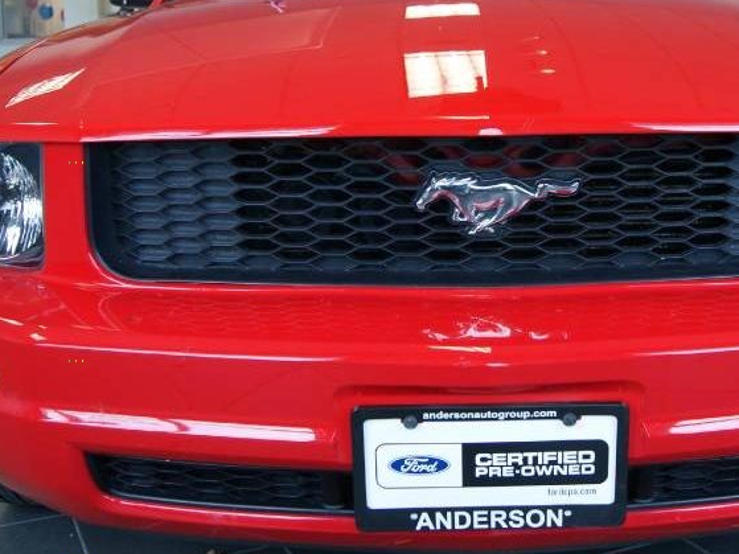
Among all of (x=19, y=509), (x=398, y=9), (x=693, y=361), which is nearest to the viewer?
(x=693, y=361)

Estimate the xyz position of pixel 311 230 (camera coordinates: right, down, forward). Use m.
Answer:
(-0.08, -0.06, 1.48)

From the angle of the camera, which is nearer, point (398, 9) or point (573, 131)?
point (573, 131)

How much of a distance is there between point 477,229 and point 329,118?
0.24 meters

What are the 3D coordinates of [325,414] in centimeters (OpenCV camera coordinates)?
(-5, 17, 137)

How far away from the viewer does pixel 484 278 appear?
142 cm

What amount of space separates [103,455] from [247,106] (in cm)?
51

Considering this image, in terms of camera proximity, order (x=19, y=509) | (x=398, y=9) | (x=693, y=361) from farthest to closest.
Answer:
(x=19, y=509) → (x=398, y=9) → (x=693, y=361)

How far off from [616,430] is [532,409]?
0.11 metres

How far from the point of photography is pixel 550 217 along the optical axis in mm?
1436

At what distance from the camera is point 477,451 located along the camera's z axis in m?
1.37

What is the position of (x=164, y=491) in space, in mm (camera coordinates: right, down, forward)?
(-281, 295, 1536)

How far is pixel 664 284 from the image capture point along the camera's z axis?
141 cm

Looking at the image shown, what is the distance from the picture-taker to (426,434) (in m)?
1.37

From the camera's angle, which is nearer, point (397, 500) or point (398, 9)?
point (397, 500)

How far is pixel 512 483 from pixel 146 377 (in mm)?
491

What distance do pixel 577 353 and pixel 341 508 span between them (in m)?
0.39

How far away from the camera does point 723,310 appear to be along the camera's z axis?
54.3 inches

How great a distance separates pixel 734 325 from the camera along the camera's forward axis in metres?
1.35

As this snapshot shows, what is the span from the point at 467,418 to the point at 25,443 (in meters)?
0.61

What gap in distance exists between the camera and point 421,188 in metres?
1.43

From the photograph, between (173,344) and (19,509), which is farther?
(19,509)

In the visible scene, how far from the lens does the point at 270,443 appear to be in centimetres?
140
